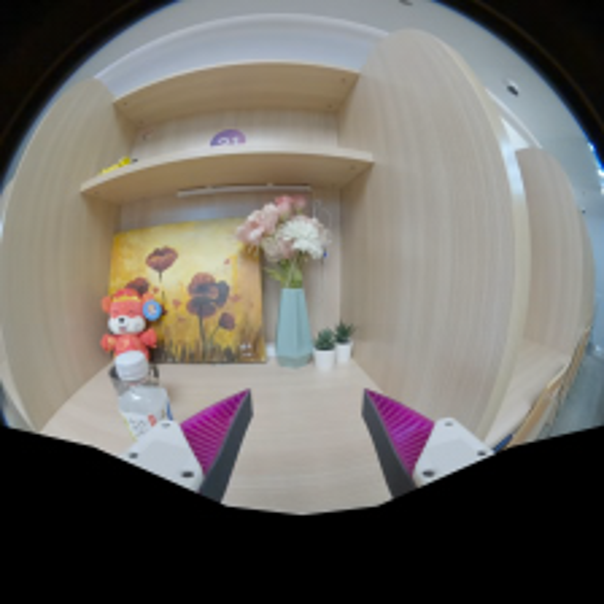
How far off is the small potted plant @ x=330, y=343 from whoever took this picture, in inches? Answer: approximately 22.7 inches
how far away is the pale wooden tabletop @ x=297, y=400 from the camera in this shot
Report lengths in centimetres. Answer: approximately 44.6 centimetres
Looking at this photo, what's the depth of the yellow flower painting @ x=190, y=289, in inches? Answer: approximately 23.1 inches
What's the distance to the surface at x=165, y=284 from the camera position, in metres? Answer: approximately 0.577 metres
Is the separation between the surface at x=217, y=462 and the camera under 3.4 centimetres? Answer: no
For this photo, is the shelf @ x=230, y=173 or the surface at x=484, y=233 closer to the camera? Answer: the surface at x=484, y=233
